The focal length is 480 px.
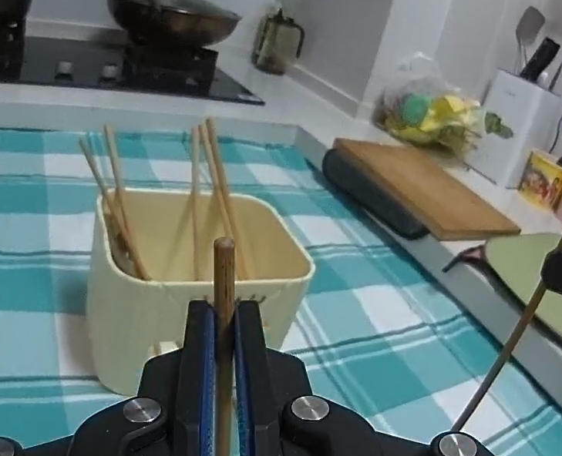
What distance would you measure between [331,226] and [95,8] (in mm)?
917

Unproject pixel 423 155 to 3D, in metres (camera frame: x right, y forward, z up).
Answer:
(0.293, 0.933, 0.142)

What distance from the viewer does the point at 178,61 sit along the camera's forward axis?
0.997 m

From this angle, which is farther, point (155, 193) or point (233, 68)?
point (233, 68)

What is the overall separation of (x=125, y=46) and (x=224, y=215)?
0.817 m

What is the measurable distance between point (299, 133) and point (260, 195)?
250 mm

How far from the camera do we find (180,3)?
0.905 m

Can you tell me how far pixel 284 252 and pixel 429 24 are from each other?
0.908 metres

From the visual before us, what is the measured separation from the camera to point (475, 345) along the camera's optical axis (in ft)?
1.816

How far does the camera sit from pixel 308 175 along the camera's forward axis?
34.64 inches

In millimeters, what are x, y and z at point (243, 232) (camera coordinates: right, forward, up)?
(-35, 454, -4)

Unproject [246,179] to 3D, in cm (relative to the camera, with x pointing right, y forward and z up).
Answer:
(-5.6, 77.2, 7.8)

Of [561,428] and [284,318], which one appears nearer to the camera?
[284,318]

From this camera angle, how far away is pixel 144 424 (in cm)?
7.2

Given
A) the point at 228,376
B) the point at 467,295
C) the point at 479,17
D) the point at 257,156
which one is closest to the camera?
the point at 228,376

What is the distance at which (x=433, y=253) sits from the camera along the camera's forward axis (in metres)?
0.645

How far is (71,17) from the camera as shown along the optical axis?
43.39 inches

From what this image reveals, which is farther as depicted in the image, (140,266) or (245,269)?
(245,269)

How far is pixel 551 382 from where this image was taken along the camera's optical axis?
1.574 ft

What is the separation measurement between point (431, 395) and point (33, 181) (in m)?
0.549

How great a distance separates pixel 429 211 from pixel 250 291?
0.417m

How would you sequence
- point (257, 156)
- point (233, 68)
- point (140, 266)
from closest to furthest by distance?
1. point (140, 266)
2. point (257, 156)
3. point (233, 68)

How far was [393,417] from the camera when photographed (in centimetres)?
41.8
